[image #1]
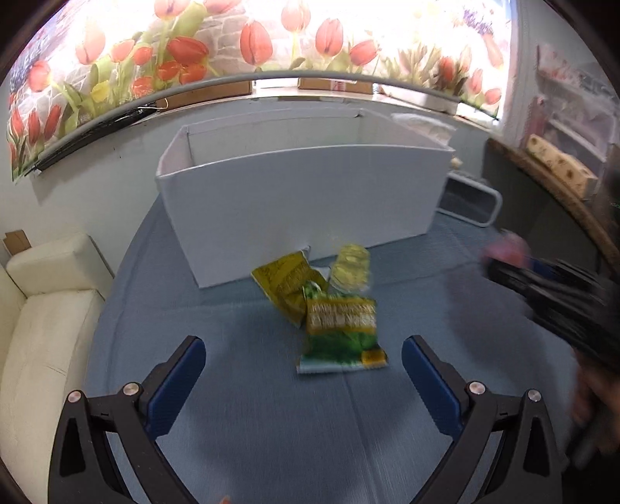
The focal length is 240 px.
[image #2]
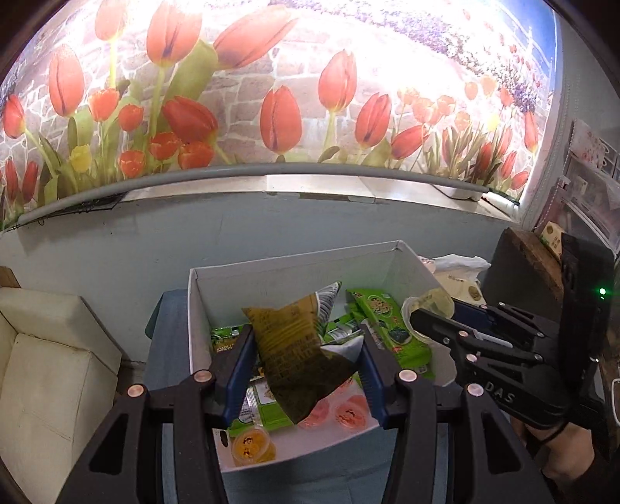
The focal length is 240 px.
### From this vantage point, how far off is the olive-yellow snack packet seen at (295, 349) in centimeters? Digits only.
10

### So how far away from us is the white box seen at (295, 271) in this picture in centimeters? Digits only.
29

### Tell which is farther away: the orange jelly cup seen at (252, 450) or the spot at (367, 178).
spot at (367, 178)

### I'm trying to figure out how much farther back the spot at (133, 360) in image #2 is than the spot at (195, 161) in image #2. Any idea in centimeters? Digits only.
41

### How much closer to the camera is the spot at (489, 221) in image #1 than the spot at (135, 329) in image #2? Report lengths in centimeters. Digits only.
27

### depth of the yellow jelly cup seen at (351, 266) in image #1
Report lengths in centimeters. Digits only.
22

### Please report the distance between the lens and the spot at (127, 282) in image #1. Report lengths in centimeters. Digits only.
22

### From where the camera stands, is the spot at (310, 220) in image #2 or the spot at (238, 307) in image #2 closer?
spot at (238, 307) in image #2

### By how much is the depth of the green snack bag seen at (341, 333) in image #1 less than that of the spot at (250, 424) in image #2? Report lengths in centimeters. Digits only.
5

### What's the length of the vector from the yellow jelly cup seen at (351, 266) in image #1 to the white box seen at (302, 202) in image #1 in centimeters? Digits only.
7

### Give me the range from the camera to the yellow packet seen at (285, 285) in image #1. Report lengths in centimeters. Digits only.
19

